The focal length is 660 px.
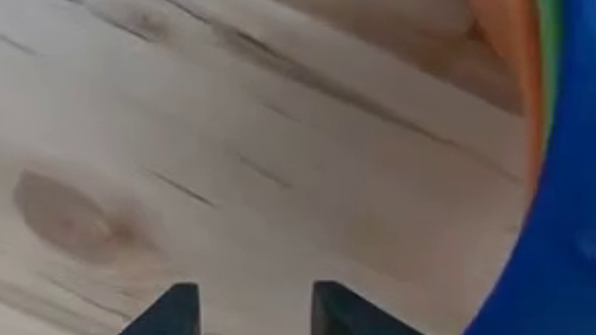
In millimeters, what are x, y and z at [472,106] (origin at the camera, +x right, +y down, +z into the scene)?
(35, -12, 142)

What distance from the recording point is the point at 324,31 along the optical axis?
0.137 m

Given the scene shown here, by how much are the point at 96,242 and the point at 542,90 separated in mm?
109

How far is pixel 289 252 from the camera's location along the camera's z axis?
0.505 ft

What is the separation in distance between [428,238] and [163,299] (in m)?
0.075

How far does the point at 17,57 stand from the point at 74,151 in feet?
0.079

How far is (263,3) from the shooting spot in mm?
135

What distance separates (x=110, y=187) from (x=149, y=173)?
0.033 ft

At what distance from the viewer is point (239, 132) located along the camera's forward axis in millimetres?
144

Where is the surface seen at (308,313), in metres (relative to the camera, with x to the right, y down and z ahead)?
(0.002, 0.035, 0.159)

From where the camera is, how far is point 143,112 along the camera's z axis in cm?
14.3

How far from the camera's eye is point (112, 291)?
15.7cm

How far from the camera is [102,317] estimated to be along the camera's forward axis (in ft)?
0.524

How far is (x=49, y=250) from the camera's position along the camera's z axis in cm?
15.4

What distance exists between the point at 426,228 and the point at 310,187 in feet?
0.090

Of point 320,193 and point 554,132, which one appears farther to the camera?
point 320,193

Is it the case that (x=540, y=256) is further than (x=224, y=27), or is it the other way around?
(x=224, y=27)

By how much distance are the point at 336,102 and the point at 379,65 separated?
0.037ft

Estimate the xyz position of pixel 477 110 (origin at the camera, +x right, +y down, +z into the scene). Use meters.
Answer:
(0.036, -0.012, 0.143)

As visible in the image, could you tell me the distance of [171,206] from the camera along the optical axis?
0.150 m

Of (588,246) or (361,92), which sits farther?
(361,92)
